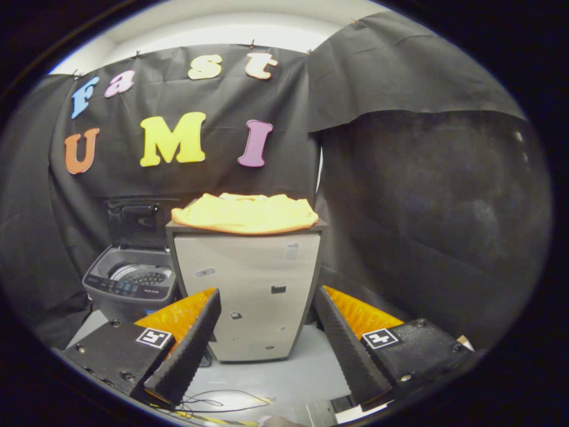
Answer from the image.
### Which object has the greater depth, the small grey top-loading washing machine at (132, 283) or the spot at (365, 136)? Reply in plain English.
The spot at (365, 136) is more distant.

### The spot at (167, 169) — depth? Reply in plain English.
The depth is 33.1in.

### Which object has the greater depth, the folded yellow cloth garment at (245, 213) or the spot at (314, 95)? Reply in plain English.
That's the spot at (314, 95).

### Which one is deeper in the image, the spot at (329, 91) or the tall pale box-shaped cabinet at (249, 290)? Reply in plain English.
The farther one is the spot at (329, 91).

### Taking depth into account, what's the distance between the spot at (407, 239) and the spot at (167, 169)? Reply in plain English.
~44.1in

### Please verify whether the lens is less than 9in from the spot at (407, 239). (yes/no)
No.

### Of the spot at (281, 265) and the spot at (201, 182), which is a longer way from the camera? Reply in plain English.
It's the spot at (201, 182).

